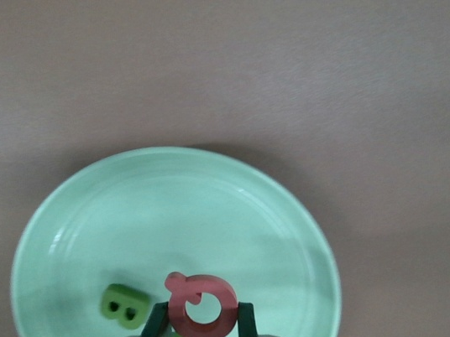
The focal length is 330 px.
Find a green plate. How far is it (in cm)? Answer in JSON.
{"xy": [144, 214], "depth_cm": 20.4}
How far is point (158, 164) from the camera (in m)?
0.19
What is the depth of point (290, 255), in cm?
20.3
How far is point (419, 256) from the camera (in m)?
0.21
